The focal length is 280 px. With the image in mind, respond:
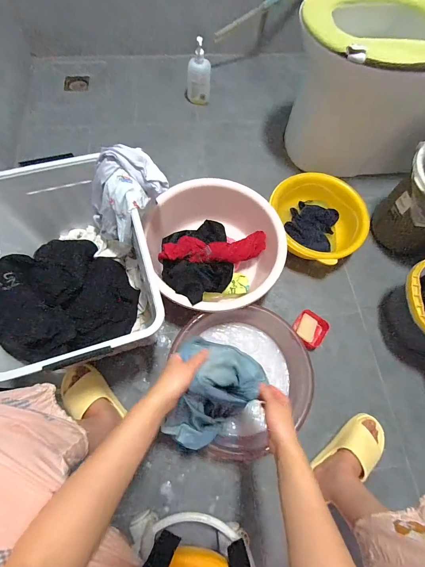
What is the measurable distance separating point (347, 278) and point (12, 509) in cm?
90.4

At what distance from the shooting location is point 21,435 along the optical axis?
35.8 centimetres

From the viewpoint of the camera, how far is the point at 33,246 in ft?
2.529

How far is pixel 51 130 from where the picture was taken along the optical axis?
1.055 metres

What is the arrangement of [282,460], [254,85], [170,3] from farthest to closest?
[254,85]
[170,3]
[282,460]

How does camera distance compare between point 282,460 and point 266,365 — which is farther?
point 266,365

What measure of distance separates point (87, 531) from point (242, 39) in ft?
5.031

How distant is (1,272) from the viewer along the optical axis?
0.563 meters

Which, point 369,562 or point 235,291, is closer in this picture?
point 369,562

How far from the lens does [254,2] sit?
1032 mm

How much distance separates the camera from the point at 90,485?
0.347 meters

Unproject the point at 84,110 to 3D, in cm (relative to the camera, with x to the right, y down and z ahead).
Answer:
(-51.0, -68.9, 113.4)

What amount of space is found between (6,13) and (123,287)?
97.3cm

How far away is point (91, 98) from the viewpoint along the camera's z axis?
3.774ft

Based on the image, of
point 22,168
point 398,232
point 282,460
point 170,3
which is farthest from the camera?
point 170,3

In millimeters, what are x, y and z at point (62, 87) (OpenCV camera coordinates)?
(-588, -766, 1113)

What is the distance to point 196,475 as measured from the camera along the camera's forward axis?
0.690m

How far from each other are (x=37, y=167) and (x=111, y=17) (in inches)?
33.46

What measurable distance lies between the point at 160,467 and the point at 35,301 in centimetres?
48.2

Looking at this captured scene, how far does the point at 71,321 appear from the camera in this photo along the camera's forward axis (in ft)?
2.210

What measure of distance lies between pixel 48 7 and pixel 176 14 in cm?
44.7

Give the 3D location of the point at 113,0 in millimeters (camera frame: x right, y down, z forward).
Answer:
(-362, -1035, 1041)

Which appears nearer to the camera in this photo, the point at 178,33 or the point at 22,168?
the point at 22,168
